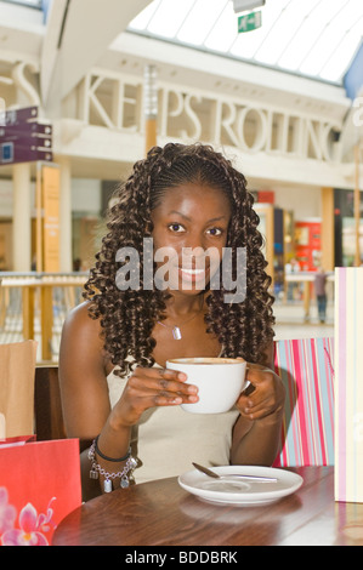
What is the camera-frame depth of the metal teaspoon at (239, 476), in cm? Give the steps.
Opposite edges: (192, 465), (276, 481)
Real span across the line of sight ≈ 11.5 cm
Span in pixels = √((276 - 192)² + (481 - 465)²) = 86 px
Focal length ≈ 660 px
Depth = focal length × real span / span in pixels = 660 × 11.5 / 86 = 88.3 cm
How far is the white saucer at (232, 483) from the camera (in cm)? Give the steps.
Opposite edges: (178, 482), (303, 482)
Real span across the line of sight ≈ 16.1 cm
Span in pixels = 303 - 178 = 125 px
Depth = focal length × real span / span in pixels = 660 × 16.1 / 125 = 85.0 cm
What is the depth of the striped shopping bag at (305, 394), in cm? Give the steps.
Opposite edges: (304, 338), (305, 465)
Real span across the line of sight ≈ 31.2 cm
Span in pixels = √((305 - 304)² + (465 - 338)²) = 127 px
Depth = focal length × real span / span in pixels = 660 × 31.2 / 127 = 162.1 cm
